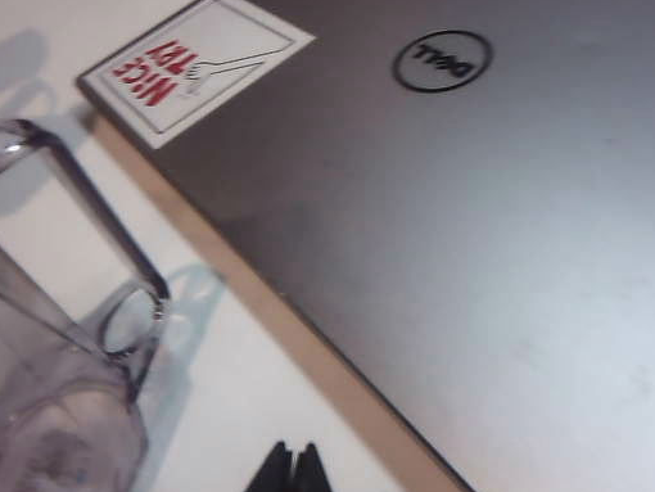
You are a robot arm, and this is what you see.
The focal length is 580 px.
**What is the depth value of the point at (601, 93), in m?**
0.200 m

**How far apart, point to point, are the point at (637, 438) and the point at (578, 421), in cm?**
1.3 cm

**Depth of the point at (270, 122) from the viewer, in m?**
0.243 m

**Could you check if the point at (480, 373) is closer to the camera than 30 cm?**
yes

